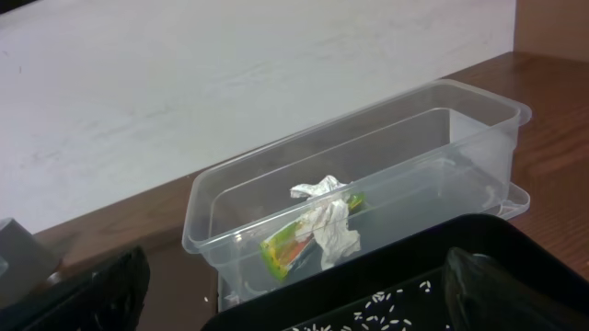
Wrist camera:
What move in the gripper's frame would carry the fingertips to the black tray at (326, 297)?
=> 29 millimeters to the right, 142 millimeters down and 116 millimeters forward.
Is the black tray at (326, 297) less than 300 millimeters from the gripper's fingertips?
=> Yes.
